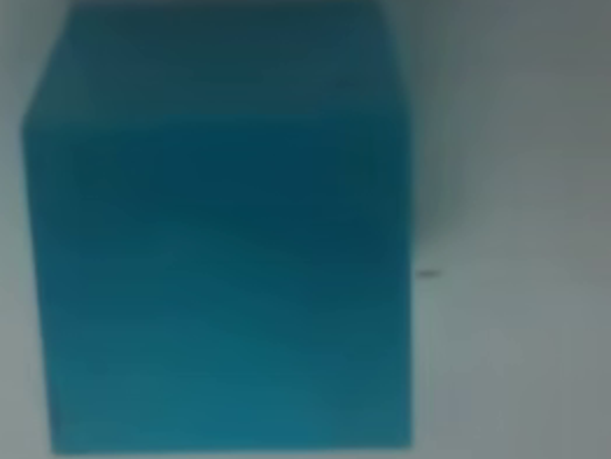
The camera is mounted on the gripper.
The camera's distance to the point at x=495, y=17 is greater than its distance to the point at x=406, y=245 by 0.031 m.
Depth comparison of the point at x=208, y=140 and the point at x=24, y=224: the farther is the point at x=24, y=224.
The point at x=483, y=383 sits 0.202 m from the camera.
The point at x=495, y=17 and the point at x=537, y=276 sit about 0.037 m from each other.
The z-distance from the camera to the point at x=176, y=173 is 0.144 m.
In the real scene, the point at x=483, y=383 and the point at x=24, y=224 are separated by 0.068 m, point to point.
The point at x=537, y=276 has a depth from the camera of 0.195 m.
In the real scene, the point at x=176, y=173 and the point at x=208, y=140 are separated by 0.005 m, point to point.
